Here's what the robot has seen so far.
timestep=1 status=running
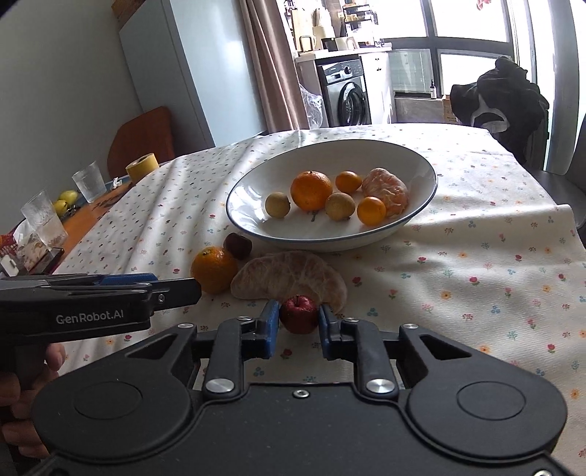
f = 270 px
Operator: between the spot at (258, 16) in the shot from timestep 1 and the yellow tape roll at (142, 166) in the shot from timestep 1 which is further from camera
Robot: The spot at (258, 16) in the shot from timestep 1
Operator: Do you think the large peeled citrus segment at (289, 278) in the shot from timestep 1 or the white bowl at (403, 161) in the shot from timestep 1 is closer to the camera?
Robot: The large peeled citrus segment
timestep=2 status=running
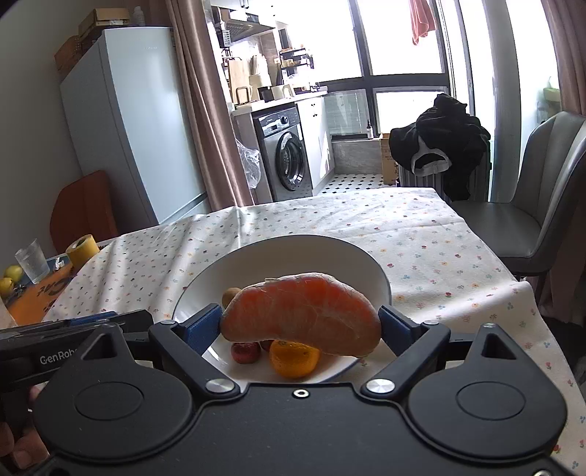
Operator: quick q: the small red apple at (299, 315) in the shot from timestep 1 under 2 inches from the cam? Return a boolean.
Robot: False
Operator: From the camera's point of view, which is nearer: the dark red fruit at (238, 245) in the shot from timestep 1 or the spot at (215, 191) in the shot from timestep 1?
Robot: The dark red fruit at (238, 245) in the shot from timestep 1
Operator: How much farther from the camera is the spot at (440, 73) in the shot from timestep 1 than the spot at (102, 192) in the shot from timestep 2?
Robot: 44.6 inches
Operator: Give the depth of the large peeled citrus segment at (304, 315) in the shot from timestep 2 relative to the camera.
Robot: About 5.0 inches
